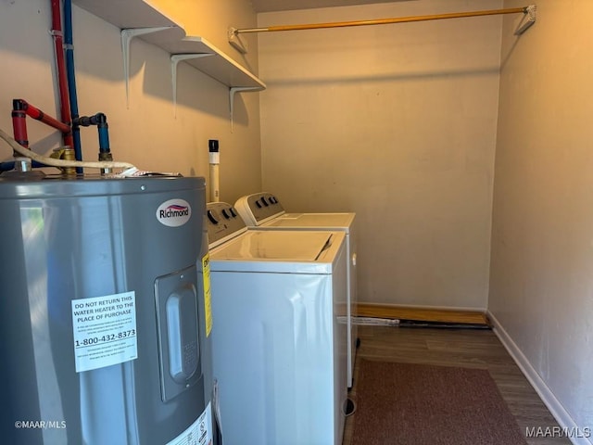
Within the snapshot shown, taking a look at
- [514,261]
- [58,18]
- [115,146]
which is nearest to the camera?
[58,18]

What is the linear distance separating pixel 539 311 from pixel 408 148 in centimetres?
151

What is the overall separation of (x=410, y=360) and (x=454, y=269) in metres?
1.00

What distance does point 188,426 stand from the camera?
83cm

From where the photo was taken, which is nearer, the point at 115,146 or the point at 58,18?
the point at 58,18

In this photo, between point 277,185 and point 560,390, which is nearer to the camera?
point 560,390

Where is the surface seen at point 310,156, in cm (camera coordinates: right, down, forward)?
(12, -55, 327)

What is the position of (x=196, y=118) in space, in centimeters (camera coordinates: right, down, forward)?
(-52, -54, 206)

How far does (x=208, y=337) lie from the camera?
3.00 feet

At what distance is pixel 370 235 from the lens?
3275mm

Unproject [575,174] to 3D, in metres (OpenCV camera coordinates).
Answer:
(1.24, -0.21, 1.75)

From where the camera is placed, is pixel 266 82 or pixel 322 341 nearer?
pixel 322 341

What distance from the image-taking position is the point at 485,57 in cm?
292

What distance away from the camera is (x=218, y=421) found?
1.01 m

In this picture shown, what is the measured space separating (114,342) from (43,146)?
71cm

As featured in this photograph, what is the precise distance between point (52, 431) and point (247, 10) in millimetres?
2970

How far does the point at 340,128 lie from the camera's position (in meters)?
3.19

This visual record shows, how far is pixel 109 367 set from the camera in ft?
2.23

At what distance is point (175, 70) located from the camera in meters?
1.81

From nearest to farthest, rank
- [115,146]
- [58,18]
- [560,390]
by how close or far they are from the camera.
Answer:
[58,18], [115,146], [560,390]

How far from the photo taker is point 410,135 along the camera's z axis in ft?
10.2

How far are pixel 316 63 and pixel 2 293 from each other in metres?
2.95

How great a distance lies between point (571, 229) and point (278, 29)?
1946 mm
